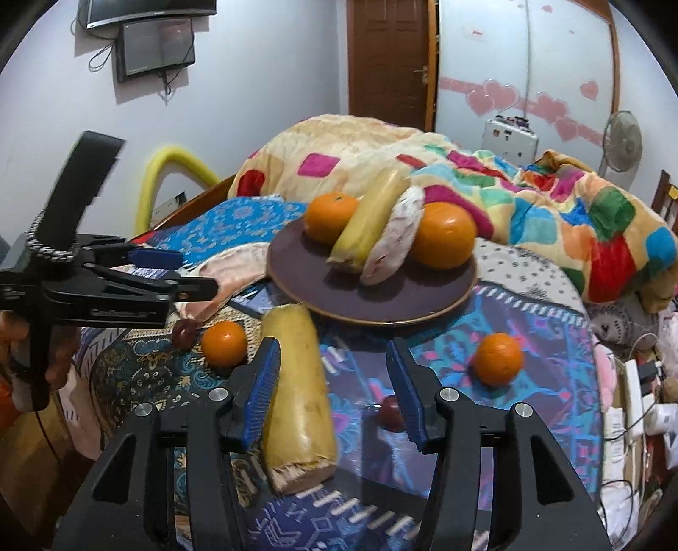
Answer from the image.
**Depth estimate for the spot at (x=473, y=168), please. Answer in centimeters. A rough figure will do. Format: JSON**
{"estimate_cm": 74}

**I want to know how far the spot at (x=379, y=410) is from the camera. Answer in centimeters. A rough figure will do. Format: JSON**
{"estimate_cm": 14}

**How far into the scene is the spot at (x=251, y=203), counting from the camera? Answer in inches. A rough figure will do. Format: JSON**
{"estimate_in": 15}

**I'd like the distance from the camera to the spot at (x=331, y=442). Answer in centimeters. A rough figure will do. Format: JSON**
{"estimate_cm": 11}

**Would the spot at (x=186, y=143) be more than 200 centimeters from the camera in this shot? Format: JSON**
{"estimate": false}

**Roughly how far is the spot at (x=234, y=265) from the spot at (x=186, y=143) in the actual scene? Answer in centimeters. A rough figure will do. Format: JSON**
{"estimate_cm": 127}

